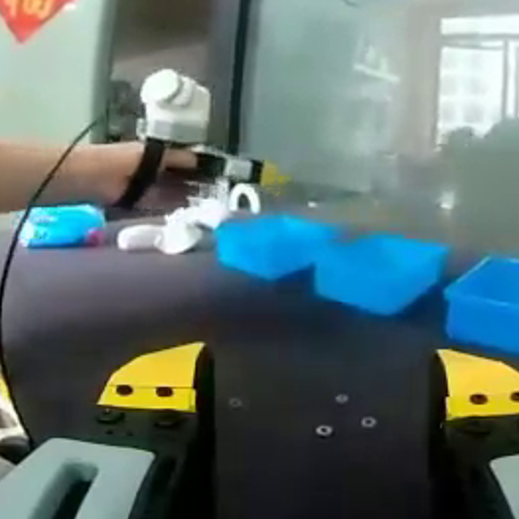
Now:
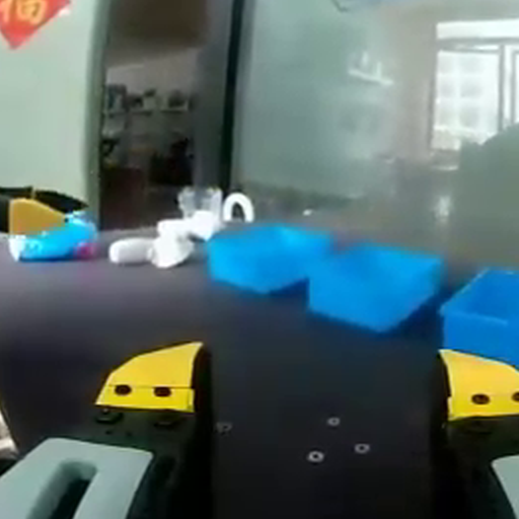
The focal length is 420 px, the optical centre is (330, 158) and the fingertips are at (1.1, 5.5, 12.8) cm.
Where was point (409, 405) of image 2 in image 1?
[414, 385]
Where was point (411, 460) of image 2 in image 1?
[413, 450]
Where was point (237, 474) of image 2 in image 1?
[246, 452]
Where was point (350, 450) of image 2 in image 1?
[357, 425]
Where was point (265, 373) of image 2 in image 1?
[272, 356]
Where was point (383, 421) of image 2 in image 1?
[388, 402]
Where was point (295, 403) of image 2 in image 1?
[299, 386]
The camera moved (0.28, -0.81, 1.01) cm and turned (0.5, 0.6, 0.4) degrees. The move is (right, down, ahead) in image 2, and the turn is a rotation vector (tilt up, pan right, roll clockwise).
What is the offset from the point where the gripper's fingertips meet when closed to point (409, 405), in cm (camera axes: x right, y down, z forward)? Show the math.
In image 1: (414, 385)
Lens distortion: too large to triangulate
Estimated depth ≈ 29.0 cm
Right of the camera ≈ 6.3 cm
Down from the camera ≈ 19.8 cm
From the fingertips = (right, down, depth) − fingertips = (6.3, 19.8, 29.0) − (1.1, 5.5, 12.8) = (5.2, 14.3, 16.2) cm
Between the fingers? no
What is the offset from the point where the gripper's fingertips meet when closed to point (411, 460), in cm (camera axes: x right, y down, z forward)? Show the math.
In image 1: (413, 450)
Lens distortion: too large to triangulate
Estimated depth ≈ 22.2 cm
Right of the camera ≈ 5.4 cm
Down from the camera ≈ 20.1 cm
From the fingertips = (right, down, depth) − fingertips = (5.4, 20.1, 22.2) − (1.1, 5.5, 12.8) = (4.3, 14.6, 9.4) cm
Between the fingers? no
